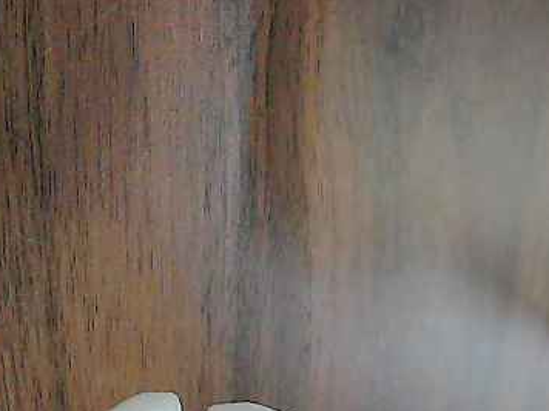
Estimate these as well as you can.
distance camera the surface at column 111, row 96
Tell me briefly.
13.1 cm from the camera.

From the camera, how far is the surface at column 43, row 193? Tell me briefly.
That's 12.9 cm.

Tell me the distance between the camera and the surface at column 156, row 83. Tell me briefly.
Somewhere near 13.5 cm.

What distance is the surface at column 76, row 140 from the camera at? Tell me briefly.
I'd say 13.0 cm.

What depth does the camera see the surface at column 11, row 86 at? Tell me briefly.
Maybe 12.2 cm.

